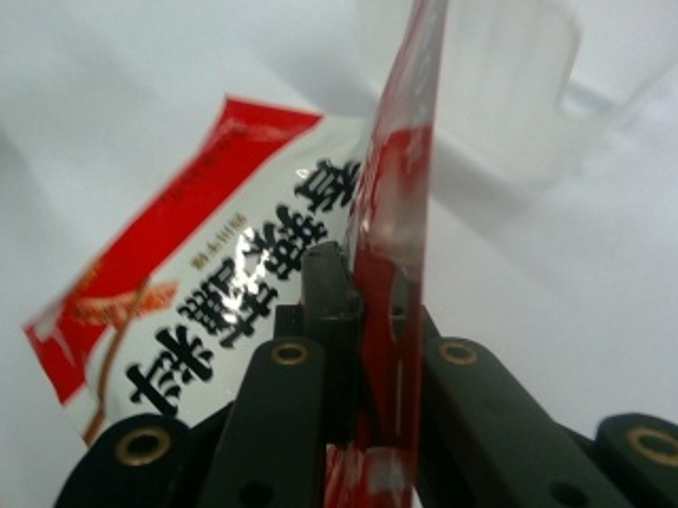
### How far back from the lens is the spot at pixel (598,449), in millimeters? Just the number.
60

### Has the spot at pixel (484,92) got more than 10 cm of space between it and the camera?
Yes.

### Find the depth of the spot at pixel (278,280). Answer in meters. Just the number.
0.205

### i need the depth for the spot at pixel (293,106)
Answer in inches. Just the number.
10.3

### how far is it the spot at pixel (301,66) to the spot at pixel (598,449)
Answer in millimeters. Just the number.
263

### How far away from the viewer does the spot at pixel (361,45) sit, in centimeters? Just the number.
28.4

